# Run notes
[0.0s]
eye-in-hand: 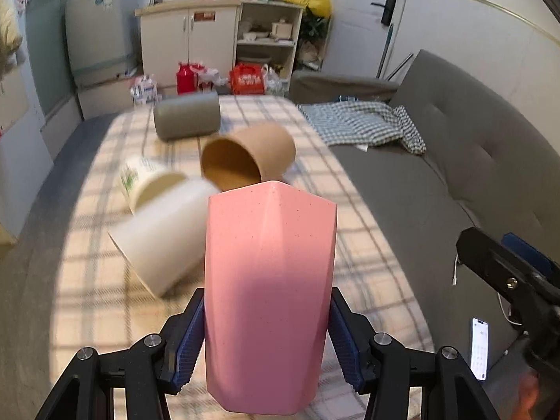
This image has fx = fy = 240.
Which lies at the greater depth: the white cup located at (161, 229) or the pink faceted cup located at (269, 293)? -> the white cup
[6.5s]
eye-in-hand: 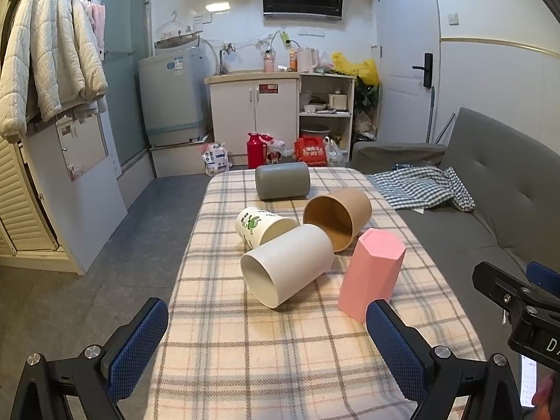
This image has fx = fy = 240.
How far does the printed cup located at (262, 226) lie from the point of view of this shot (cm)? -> roughly 31.4 cm
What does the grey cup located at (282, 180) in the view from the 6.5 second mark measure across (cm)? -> roughly 7.5 cm
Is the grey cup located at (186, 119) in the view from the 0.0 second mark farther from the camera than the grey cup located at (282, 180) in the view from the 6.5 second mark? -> no
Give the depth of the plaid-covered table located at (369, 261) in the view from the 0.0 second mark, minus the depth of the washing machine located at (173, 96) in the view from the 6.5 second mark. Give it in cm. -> -133.8 cm
